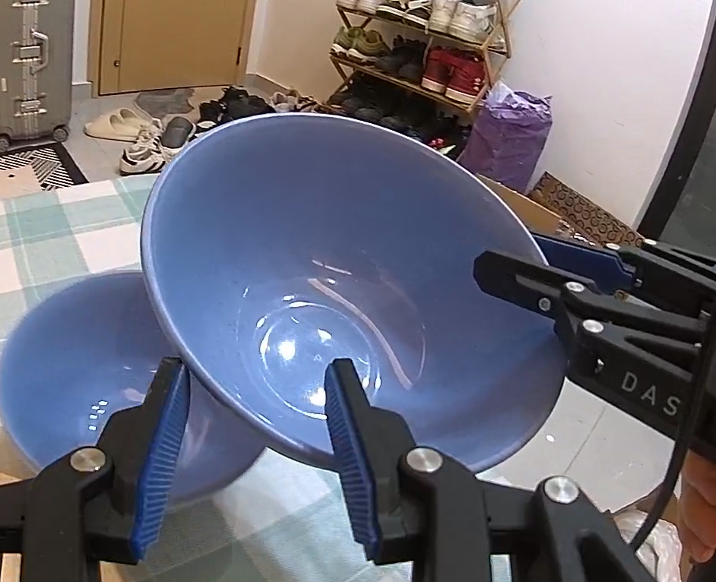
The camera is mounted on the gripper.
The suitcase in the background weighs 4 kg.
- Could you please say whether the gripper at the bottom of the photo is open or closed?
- The gripper at the bottom of the photo is open.
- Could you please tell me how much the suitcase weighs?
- The suitcase weighs 4 kg.
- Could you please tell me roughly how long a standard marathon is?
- About 42 kilometres
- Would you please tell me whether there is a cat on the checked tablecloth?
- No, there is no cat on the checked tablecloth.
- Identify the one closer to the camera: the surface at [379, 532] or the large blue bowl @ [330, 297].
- For the surface at [379, 532] versus the large blue bowl @ [330, 297], closer to the camera is the surface at [379, 532].
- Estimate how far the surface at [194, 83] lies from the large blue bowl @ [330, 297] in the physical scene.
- A straight line from the large blue bowl @ [330, 297] to the surface at [194, 83] would be 3357 mm long.
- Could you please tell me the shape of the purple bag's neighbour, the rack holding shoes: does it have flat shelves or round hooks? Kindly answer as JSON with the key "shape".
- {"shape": "flat shelves"}
